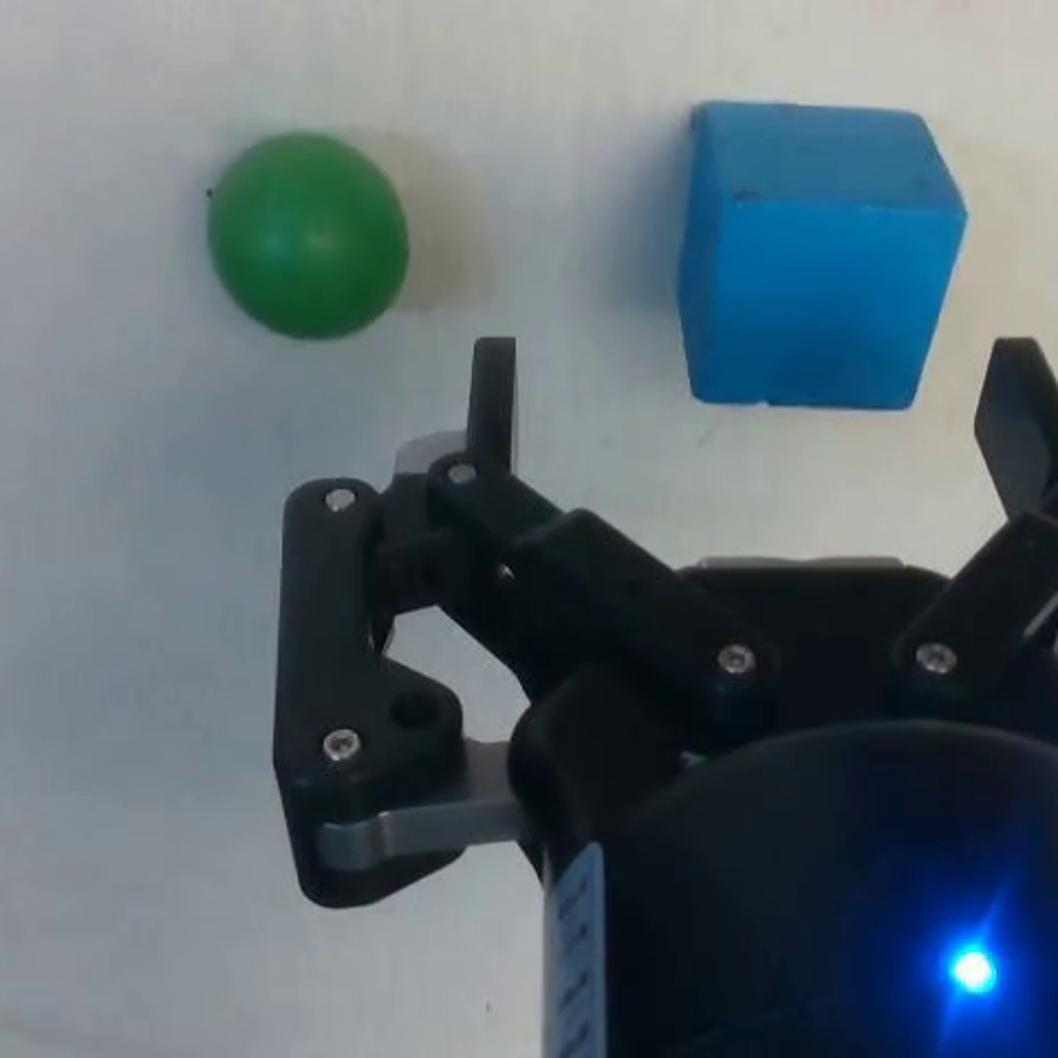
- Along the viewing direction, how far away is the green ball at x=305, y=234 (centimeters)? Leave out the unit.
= 28.0
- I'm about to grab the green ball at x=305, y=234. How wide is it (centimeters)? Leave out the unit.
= 4.2
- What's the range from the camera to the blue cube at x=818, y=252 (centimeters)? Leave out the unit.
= 27.0
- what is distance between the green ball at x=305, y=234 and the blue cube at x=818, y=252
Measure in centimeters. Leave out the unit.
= 10.6
